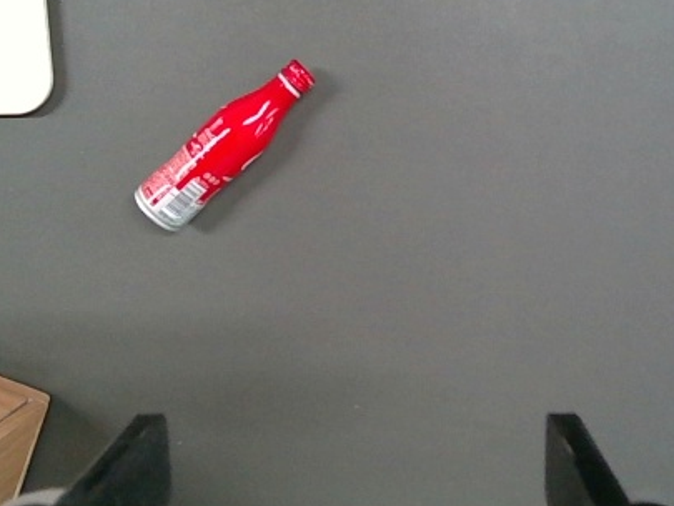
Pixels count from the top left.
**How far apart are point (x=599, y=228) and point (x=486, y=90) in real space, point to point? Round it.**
7 inches

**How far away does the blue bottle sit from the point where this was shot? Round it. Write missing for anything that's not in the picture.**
missing

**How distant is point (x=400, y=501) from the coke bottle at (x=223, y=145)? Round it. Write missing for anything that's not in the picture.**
15 inches

